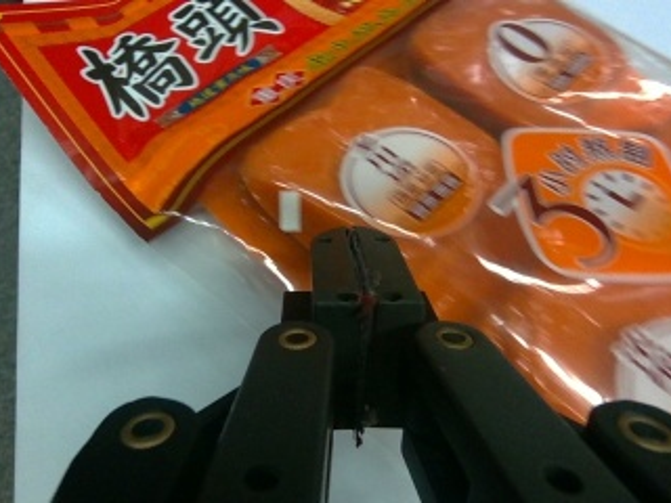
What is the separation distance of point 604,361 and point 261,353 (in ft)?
0.335

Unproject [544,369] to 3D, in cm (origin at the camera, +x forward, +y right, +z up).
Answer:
(12.2, 5.4, -3.1)

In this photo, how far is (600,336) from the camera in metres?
0.129

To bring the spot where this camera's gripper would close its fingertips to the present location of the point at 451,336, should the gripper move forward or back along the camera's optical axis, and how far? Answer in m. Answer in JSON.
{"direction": "back", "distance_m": 0.037}

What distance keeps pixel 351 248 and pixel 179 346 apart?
0.171ft

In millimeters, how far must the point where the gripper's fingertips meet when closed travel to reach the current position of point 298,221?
29

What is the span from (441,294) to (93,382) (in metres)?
0.092

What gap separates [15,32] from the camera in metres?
0.152

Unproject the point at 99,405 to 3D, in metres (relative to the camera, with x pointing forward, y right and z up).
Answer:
(0.106, -0.057, -0.038)

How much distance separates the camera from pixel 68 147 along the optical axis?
0.438ft

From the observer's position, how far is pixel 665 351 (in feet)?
0.422

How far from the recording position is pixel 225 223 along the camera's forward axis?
0.432ft

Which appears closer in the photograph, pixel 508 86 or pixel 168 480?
pixel 168 480

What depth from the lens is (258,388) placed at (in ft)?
0.199

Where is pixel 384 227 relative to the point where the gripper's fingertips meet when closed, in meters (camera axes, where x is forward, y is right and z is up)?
(0.024, 0.012, 0.014)

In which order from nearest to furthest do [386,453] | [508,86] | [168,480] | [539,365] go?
[168,480]
[386,453]
[539,365]
[508,86]

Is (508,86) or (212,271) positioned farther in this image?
(508,86)

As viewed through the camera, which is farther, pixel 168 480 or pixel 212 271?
pixel 212 271

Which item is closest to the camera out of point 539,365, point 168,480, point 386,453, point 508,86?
point 168,480

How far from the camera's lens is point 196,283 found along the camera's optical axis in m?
0.122

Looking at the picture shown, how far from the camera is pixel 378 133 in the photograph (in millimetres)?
149

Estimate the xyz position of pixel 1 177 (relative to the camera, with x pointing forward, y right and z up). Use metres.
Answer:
(0.925, -0.722, 0.161)

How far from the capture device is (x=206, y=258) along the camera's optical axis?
4.98 inches

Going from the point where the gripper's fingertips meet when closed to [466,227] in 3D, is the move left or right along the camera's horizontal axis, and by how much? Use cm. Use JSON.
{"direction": "right", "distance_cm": 3.6}

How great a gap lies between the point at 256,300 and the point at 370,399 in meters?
0.051

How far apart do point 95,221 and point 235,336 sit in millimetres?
55

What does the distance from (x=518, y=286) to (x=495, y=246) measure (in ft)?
0.043
